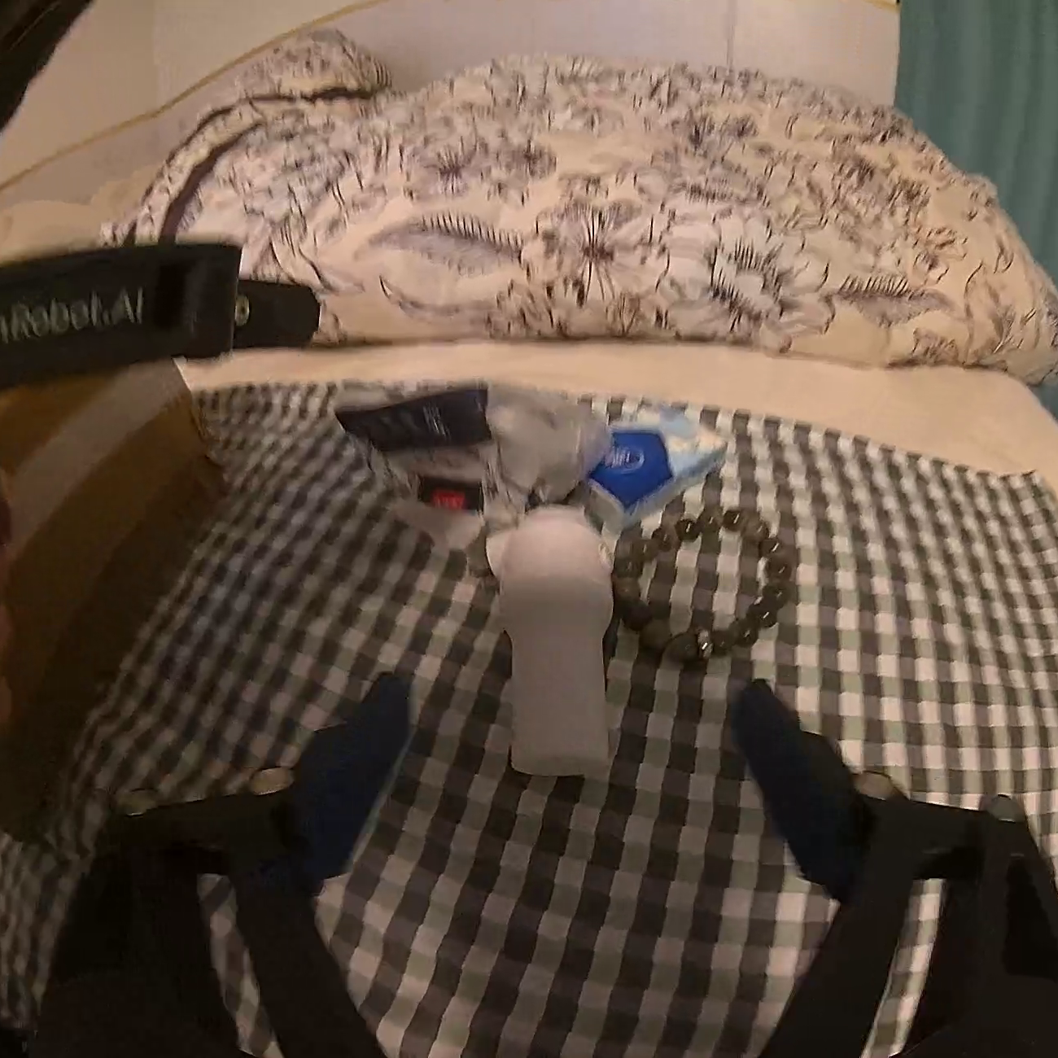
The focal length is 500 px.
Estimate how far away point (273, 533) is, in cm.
24.4
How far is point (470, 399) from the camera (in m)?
0.164
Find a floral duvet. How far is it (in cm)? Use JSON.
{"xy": [518, 196], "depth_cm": 30.9}
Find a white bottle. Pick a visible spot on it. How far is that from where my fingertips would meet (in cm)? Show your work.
Where the fingertips would meet: pixel (578, 685), depth ≈ 12.9 cm
White bottle: pixel (554, 570), depth ≈ 18.0 cm
Forward = object depth - fingertip depth = 18.0 - 12.9 = 5.1 cm
Right of the fingertips ≈ -0.8 cm
Down from the fingertips ≈ -2.8 cm
Total distance = √(forward² + right² + down²) = √(5.1² + (-0.8)² + (-2.8)²) = 5.9 cm
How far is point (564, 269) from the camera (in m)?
0.316
